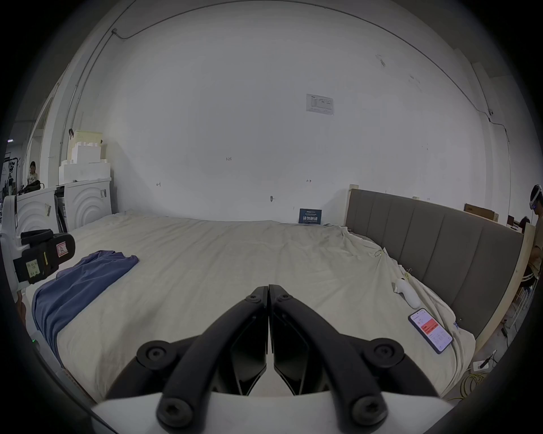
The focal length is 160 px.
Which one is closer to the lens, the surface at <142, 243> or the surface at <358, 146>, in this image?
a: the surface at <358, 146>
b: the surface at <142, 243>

b

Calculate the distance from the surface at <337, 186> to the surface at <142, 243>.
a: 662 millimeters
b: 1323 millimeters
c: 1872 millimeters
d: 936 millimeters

b

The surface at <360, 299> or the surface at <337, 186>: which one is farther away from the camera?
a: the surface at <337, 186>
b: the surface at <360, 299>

a

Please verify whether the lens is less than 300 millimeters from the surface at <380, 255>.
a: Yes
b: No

b

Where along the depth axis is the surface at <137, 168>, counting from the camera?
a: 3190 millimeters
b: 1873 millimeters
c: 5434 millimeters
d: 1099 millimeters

d

